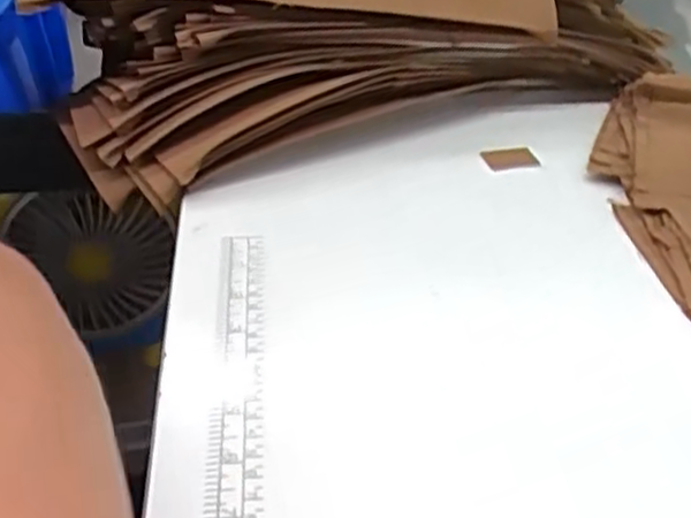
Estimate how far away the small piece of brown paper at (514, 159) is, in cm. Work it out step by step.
Endpoints: (483, 162), (535, 156)
Actual size ≈ 3.3 cm
Apparent size = √((535 - 483)² + (162 - 156)²) = 52 px
Focal length ≈ 850 px
Depth = focal length · actual size / apparent size = 850 · 3.3 / 52 = 53.9 cm
